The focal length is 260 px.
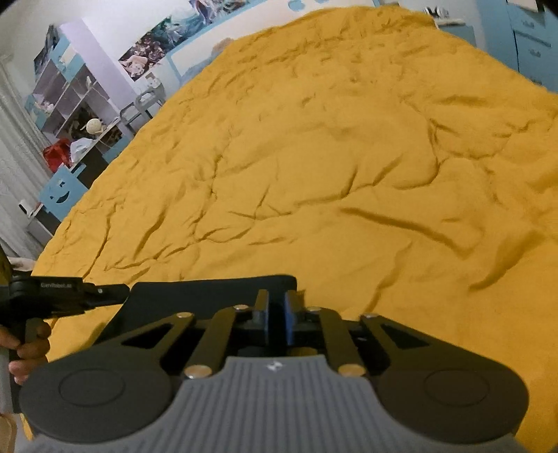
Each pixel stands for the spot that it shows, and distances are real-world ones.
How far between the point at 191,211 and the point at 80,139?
97.72 inches

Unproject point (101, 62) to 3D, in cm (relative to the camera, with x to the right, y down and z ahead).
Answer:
(-148.1, -146.1, 147.7)

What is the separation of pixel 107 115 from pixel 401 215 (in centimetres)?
261.2

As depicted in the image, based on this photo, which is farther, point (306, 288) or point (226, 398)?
point (306, 288)

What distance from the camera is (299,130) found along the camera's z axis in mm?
384

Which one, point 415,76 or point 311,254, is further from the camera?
point 415,76

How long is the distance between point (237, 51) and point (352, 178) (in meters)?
1.33

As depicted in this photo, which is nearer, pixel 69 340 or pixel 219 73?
pixel 69 340

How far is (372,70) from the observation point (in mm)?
466

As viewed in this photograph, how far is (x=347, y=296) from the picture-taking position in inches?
6.53

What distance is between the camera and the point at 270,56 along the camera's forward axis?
101.6 centimetres

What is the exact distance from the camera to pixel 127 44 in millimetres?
1475

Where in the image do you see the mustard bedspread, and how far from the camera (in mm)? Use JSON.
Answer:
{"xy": [314, 174], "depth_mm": 290}

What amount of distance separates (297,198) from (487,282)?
203 millimetres

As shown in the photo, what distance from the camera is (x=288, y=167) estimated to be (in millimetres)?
327

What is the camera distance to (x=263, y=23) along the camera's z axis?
1316 millimetres

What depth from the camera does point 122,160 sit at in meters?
0.89

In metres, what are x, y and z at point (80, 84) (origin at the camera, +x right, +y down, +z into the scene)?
(-1.738, -1.337, 1.541)
